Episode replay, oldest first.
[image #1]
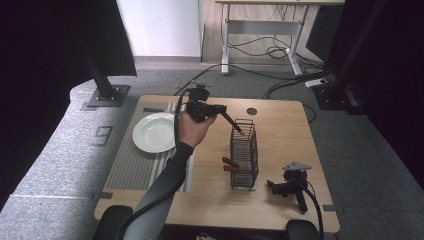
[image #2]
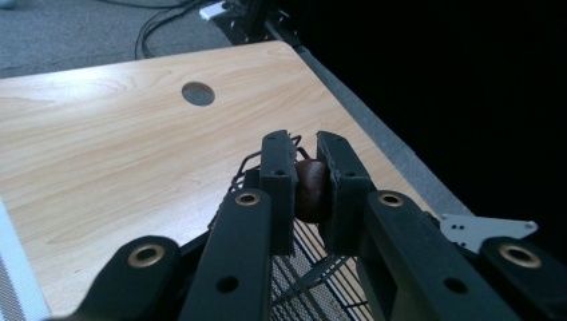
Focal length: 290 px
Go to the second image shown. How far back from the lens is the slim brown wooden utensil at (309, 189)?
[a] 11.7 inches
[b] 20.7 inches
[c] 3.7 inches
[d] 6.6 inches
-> [c]
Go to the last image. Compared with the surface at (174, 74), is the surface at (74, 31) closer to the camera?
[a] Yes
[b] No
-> [b]
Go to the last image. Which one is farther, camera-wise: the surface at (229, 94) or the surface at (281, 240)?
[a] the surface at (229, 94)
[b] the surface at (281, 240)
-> [a]
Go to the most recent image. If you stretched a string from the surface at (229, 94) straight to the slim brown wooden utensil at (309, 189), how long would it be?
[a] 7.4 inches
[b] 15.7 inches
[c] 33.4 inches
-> [b]
